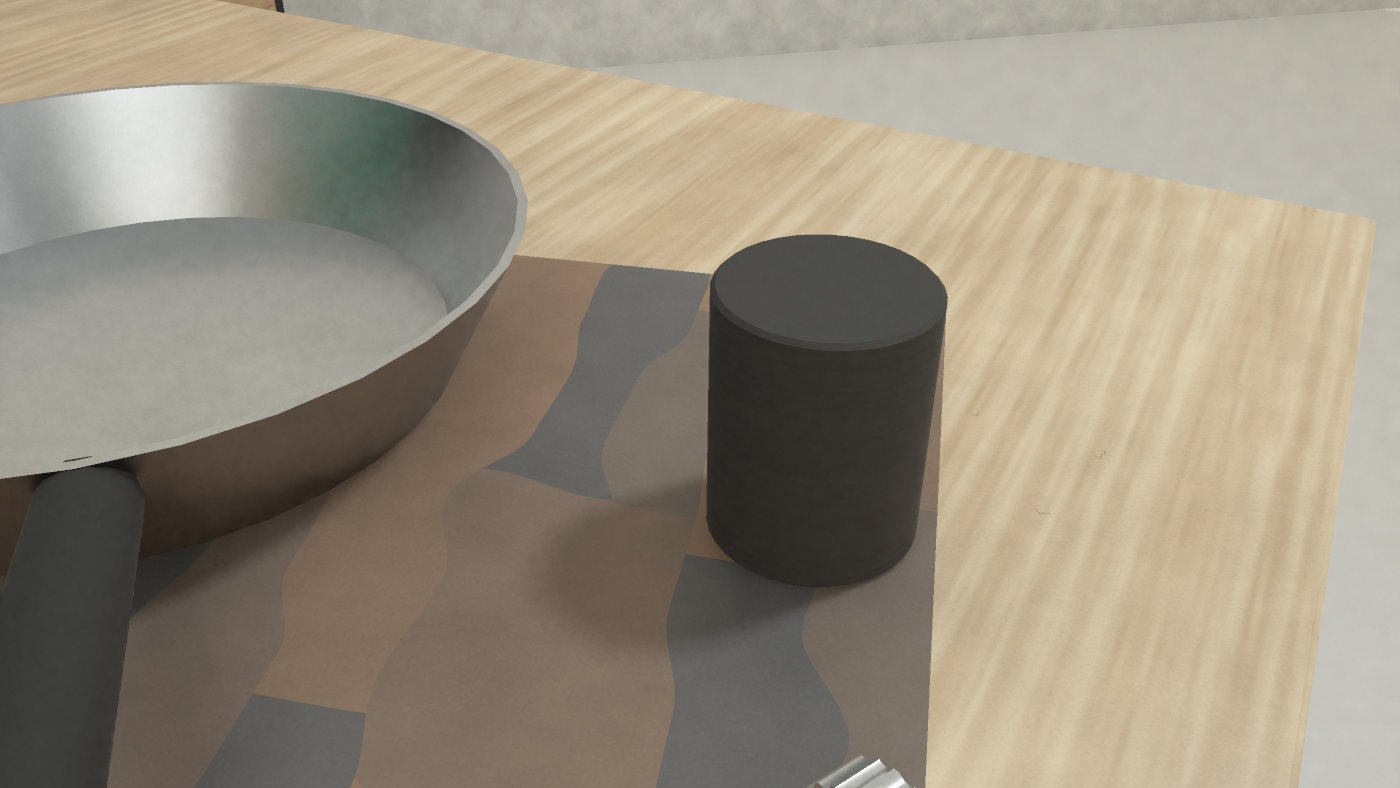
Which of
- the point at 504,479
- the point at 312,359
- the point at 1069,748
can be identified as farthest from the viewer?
the point at 312,359

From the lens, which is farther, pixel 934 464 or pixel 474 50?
pixel 474 50

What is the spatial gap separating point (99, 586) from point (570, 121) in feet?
1.19

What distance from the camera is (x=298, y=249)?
42.8 cm

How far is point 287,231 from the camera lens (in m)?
0.44

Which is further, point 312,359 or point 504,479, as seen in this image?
point 312,359

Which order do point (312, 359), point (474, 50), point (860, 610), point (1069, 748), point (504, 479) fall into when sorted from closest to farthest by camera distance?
point (1069, 748), point (860, 610), point (504, 479), point (312, 359), point (474, 50)

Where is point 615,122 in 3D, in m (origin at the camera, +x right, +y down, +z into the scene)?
(-0.037, -0.119, 0.542)

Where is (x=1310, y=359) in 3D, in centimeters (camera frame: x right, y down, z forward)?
(18.9, -1.1, 38.2)

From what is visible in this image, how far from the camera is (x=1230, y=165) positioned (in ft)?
9.42

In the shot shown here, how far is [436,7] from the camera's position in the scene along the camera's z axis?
3.21m

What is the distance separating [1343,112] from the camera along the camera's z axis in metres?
3.17

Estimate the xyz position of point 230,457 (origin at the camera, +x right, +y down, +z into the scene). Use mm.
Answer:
(-105, 14, 277)

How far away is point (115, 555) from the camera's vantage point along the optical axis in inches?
9.13

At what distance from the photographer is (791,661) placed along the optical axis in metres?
0.27

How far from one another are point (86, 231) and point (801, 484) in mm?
300

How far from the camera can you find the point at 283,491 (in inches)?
12.01

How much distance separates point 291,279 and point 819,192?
0.656 ft

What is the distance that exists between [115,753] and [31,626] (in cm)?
6.1

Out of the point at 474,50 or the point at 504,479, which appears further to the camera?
the point at 474,50

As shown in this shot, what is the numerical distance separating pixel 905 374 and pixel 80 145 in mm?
325

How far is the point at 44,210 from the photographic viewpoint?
0.43m

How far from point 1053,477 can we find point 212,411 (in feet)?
0.76
